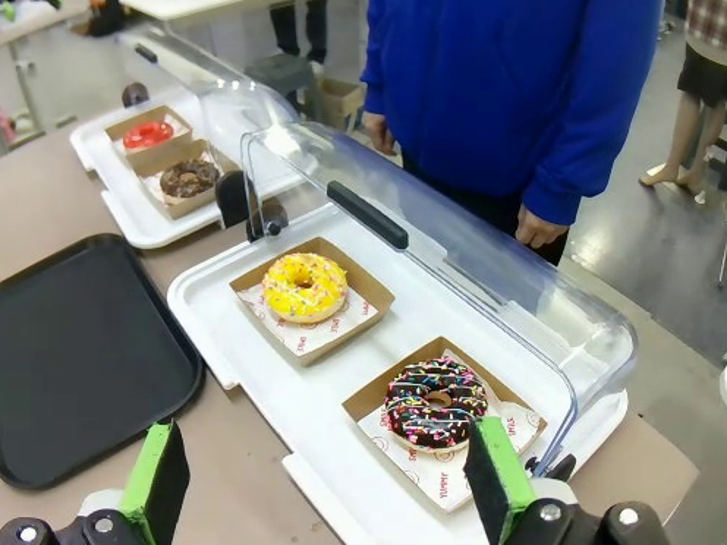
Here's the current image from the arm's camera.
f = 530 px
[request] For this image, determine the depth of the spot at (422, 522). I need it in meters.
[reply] Estimated at 0.419 meters.
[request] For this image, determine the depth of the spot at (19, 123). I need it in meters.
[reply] Estimated at 2.635 meters.
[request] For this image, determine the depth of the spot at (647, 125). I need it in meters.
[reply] Estimated at 2.455 meters.
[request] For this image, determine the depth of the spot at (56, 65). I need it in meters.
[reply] Estimated at 2.931 meters.
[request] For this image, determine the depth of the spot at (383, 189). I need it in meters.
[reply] Estimated at 0.482 meters.
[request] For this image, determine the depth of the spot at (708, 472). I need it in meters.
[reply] Estimated at 1.104 meters.
